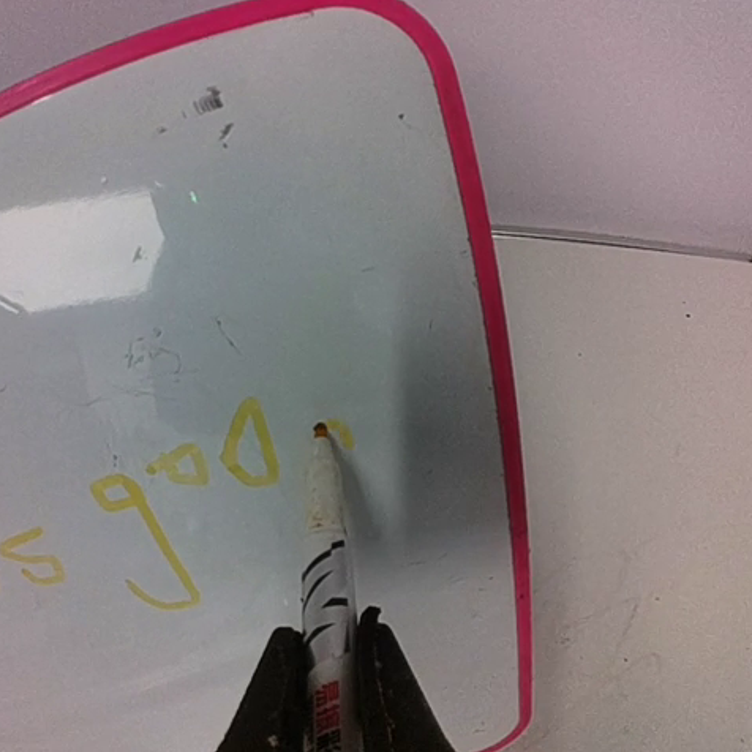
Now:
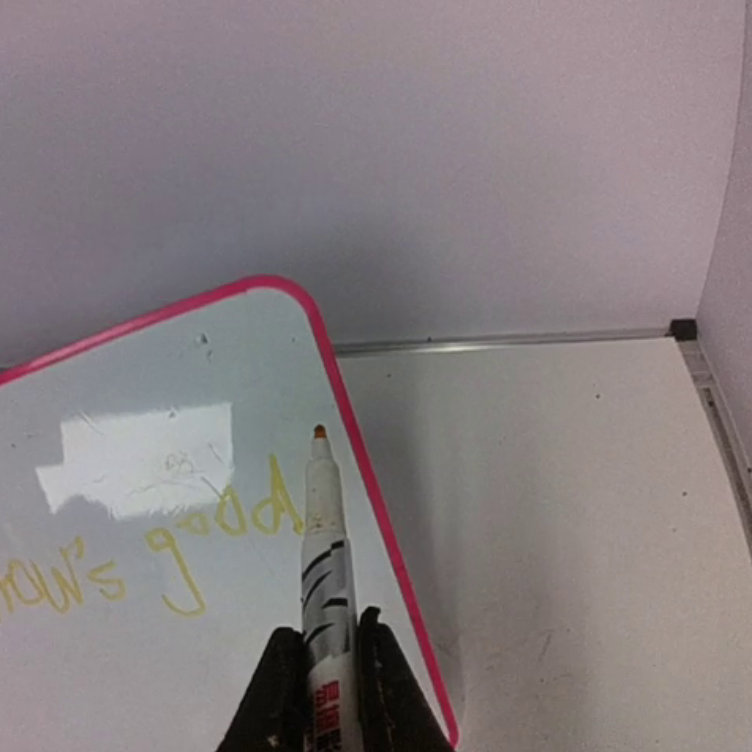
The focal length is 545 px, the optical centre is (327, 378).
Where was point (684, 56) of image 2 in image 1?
out of view
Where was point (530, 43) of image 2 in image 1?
out of view
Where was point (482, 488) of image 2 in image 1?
[554, 416]
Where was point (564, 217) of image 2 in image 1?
[662, 97]
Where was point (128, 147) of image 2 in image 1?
out of view
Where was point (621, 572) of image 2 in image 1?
[719, 538]
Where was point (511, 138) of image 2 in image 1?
out of view
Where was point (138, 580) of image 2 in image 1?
[81, 559]
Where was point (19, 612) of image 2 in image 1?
out of view
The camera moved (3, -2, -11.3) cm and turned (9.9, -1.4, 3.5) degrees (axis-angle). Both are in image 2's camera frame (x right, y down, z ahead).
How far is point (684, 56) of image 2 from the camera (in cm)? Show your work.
Same point in image 1: out of view, so can't triangulate
Estimated depth ≈ 32.6 cm
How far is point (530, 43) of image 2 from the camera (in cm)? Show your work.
Same point in image 1: out of view, so can't triangulate
Estimated depth ≈ 35.6 cm
